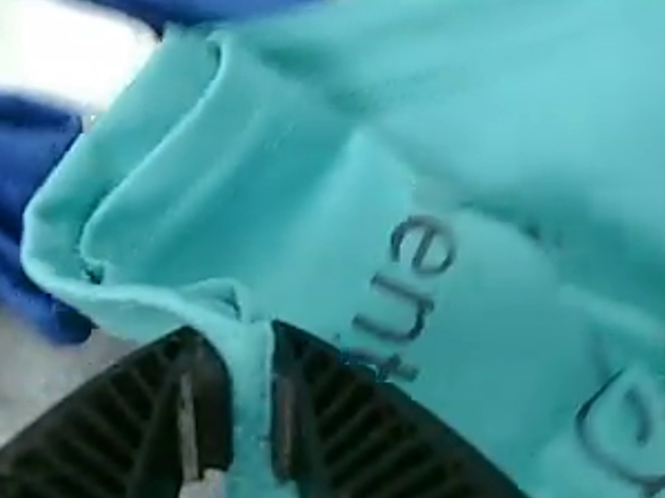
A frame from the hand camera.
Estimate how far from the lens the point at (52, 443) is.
around 4.1 in
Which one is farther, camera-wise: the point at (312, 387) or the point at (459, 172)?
the point at (459, 172)
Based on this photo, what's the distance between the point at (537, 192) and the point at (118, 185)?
around 3.3 in
